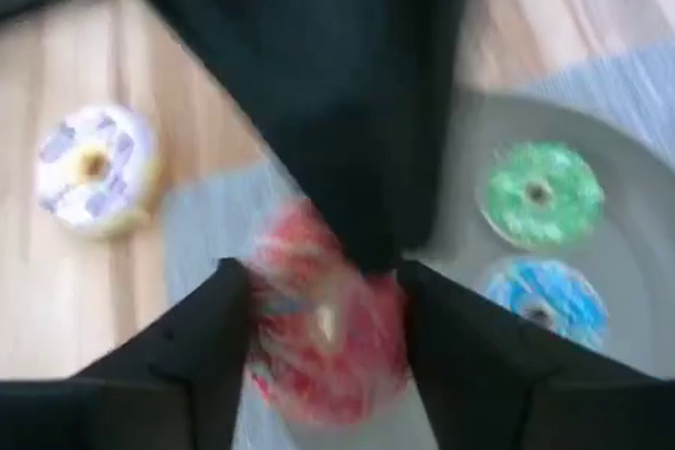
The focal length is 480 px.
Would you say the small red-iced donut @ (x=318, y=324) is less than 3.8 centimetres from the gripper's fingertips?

Yes.

